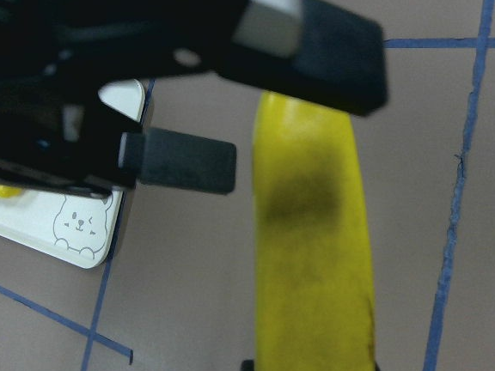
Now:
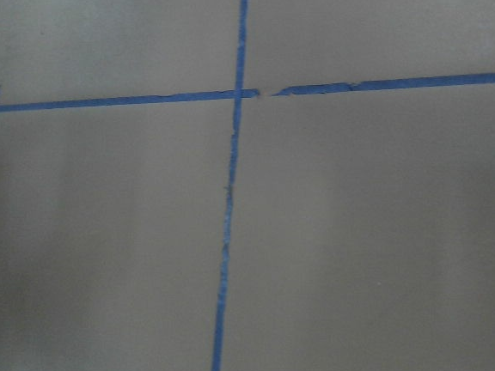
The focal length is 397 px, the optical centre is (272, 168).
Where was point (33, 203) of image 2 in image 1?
hidden
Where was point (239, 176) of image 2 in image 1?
[477, 142]
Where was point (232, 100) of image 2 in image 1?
[473, 49]
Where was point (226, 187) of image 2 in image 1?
[457, 154]
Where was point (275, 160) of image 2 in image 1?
out of view
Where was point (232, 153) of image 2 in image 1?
[469, 113]
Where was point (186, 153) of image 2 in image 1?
[403, 109]
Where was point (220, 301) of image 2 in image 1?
[438, 290]
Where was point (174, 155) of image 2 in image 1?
[384, 110]
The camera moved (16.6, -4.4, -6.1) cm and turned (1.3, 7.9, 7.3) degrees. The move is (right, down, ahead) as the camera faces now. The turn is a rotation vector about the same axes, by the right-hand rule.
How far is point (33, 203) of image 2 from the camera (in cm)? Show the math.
In image 1: hidden, so can't triangulate
Estimated depth ~ 53.6 cm
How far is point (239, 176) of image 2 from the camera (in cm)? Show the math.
In image 1: (477, 142)
Lens distortion: small
Without the rotation = (477, 142) rotated by (-1.3, -7.9, -7.3) degrees = (408, 131)
Parallax in x = 408 - 239 = 169 px
Pixels from centre = 408 - 272 = 136 px
Depth = (focal length * move right - pixels from centre * move ahead) / parallax = (397 * 16.6 - 136 * (-6.1)) / 169 = (6590.2 - (-829.6)) / 169 = 7419.8 / 169 = 43.9 cm
